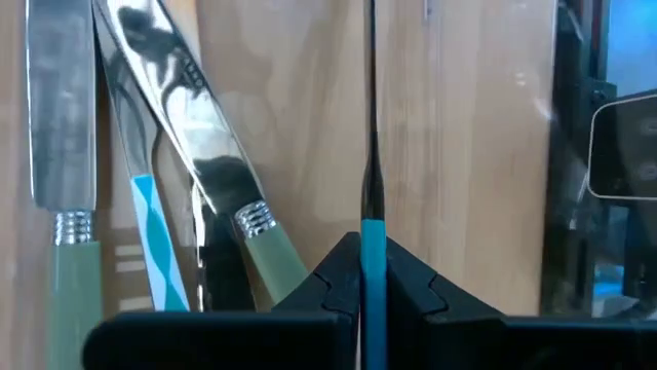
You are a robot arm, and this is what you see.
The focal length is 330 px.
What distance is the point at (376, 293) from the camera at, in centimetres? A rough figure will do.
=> 8
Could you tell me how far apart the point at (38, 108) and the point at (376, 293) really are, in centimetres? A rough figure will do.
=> 12
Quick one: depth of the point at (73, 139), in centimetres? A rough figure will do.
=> 10
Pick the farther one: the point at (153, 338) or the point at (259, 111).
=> point at (259, 111)
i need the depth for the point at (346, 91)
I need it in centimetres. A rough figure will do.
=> 13
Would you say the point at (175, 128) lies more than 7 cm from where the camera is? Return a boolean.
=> true
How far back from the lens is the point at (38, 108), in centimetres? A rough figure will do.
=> 10
